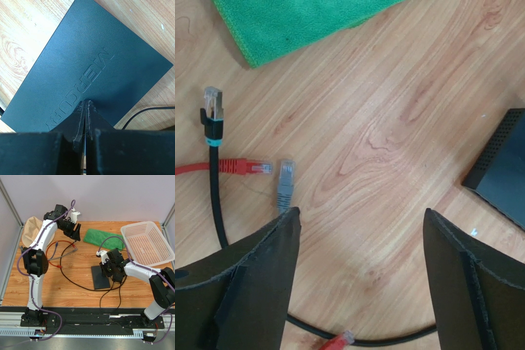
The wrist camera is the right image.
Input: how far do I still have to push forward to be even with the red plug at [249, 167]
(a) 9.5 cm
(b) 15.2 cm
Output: a
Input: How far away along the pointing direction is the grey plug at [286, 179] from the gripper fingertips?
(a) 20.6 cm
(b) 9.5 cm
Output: b
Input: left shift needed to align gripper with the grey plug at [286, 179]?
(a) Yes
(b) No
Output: a
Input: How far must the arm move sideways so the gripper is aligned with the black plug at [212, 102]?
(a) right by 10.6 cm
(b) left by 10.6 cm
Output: b
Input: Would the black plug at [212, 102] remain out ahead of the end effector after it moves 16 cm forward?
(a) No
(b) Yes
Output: a
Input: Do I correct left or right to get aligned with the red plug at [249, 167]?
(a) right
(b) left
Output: b
